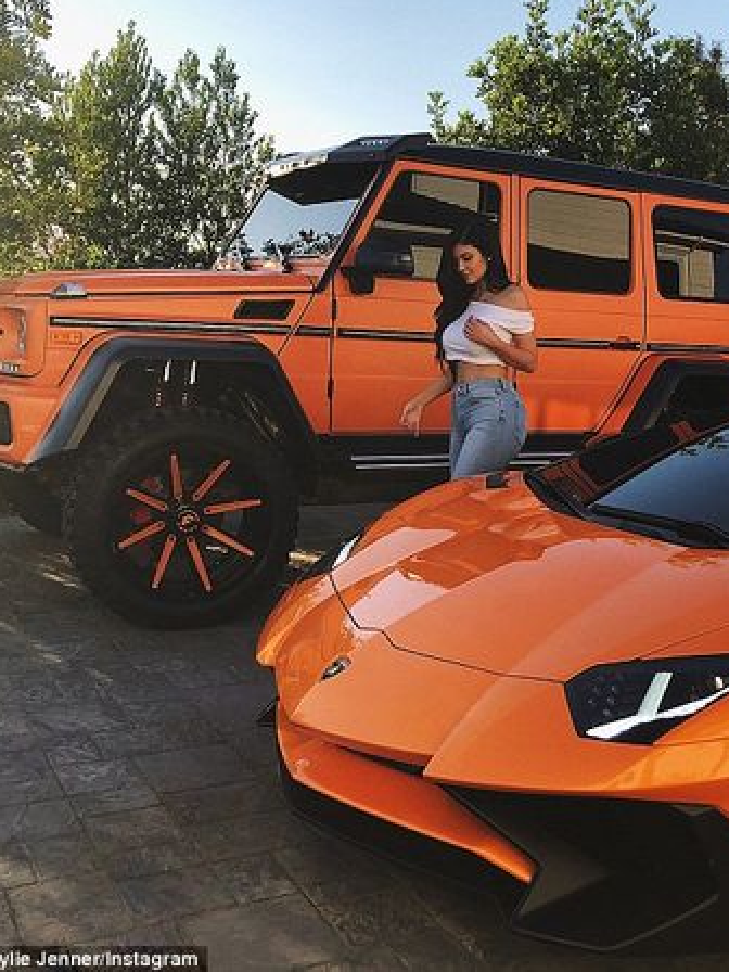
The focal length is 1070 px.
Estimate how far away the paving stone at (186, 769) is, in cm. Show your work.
Edge pixels: (141, 774), (247, 761)
True size: about 32.0 cm
Apparent size = sqrt((247 - 141)^2 + (774 - 761)^2) = 107 px
Distance from the camera = focal length * true size / apparent size = 1070 * 32.0 / 107 = 320.0 cm
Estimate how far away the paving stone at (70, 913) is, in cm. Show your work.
Edge pixels: (10, 912), (131, 909)
True size: about 26.7 cm
Apparent size = sqrt((131 - 10)^2 + (912 - 909)^2) = 121 px
Distance from the camera = focal length * true size / apparent size = 1070 * 26.7 / 121 = 236.1 cm
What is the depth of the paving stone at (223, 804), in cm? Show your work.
Edge pixels: (166, 811), (282, 796)
True size: about 32.4 cm
Apparent size = sqrt((282 - 166)^2 + (811 - 796)^2) = 117 px
Distance from the camera = focal length * true size / apparent size = 1070 * 32.4 / 117 = 296.3 cm
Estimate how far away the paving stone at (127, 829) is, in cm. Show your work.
Edge pixels: (85, 829), (177, 829)
True size: about 23.9 cm
Apparent size = 177 - 85 = 92 px
Distance from the camera = focal length * true size / apparent size = 1070 * 23.9 / 92 = 278.0 cm
